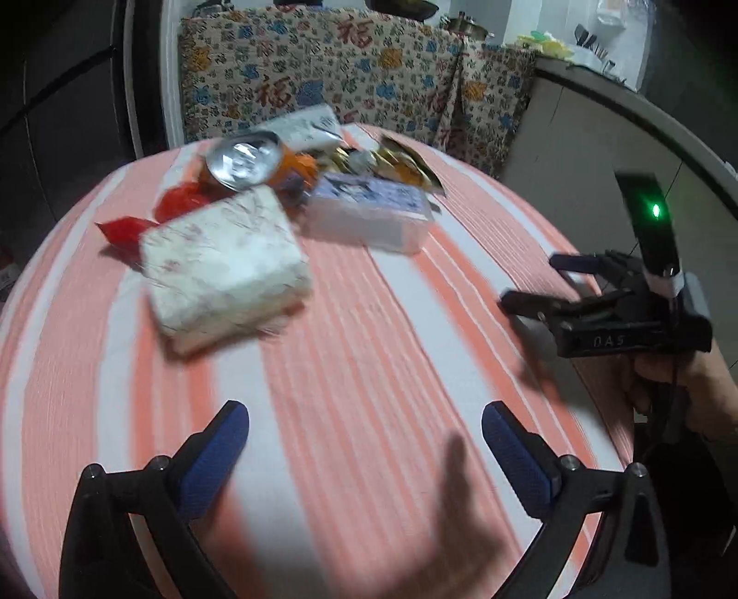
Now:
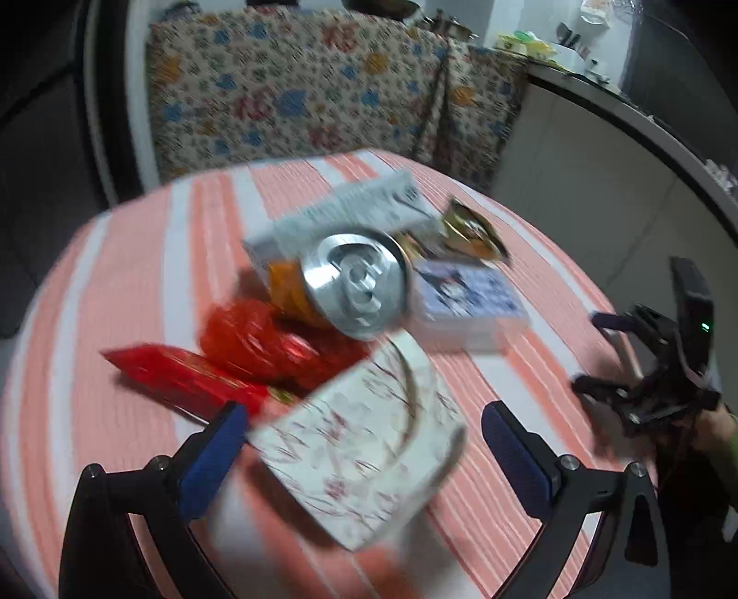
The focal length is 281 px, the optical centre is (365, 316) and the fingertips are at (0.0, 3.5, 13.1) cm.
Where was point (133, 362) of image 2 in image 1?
[115, 230]
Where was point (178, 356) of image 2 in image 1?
[141, 222]
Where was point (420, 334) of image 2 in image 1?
[315, 221]
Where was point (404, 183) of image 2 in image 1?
[321, 114]
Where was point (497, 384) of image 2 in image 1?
[391, 275]
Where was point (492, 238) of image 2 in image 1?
[421, 167]
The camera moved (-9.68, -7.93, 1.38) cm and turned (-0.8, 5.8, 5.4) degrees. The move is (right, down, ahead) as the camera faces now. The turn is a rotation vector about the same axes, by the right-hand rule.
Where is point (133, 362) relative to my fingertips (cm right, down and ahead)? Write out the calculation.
Same point in image 1: (115, 230)
Lens distortion: too large to triangulate
Depth ≈ 11.8 cm
Right of the camera ≈ -13.2 cm
Down from the camera ≈ 2.7 cm
From the fingertips = (right, down, depth) - fingertips = (-13.2, 2.7, 11.8) - (0.0, 3.5, 13.1) = (-13.2, -0.8, -1.3) cm
Would the fingertips close on that exact spot? no
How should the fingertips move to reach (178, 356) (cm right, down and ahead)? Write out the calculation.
Same point in image 1: (141, 222)
Lens distortion: too large to triangulate
Depth ≈ 12.3 cm
Right of the camera ≈ -9.8 cm
Down from the camera ≈ 2.1 cm
From the fingertips = (right, down, depth) - fingertips = (-9.8, 2.1, 12.3) - (0.0, 3.5, 13.1) = (-9.8, -1.4, -0.8) cm
Would the fingertips close on that exact spot? no
